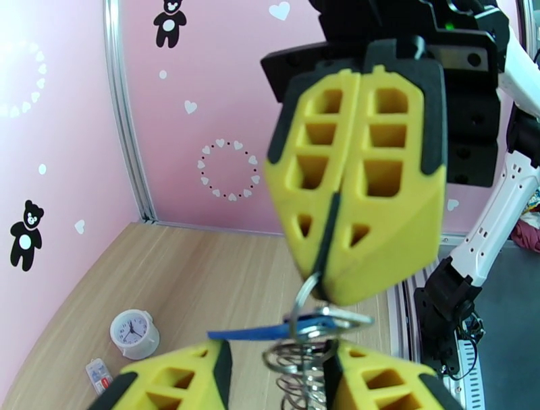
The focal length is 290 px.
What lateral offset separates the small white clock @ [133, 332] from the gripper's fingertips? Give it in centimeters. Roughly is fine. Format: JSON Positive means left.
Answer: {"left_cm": 25}
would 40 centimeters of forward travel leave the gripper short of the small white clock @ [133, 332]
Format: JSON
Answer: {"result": false}
